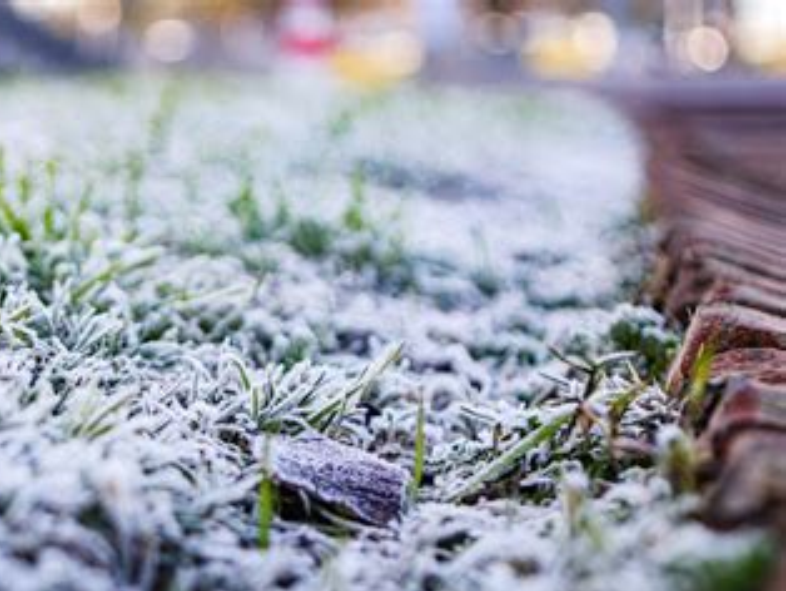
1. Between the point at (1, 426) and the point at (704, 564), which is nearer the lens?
The point at (704, 564) is the nearer one.
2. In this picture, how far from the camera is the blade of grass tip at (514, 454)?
It's 618 mm away.
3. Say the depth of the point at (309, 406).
That's 648 mm.
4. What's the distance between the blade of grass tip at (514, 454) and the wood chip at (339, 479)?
Estimated: 61 mm.
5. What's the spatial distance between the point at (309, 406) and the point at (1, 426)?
Around 122 mm.
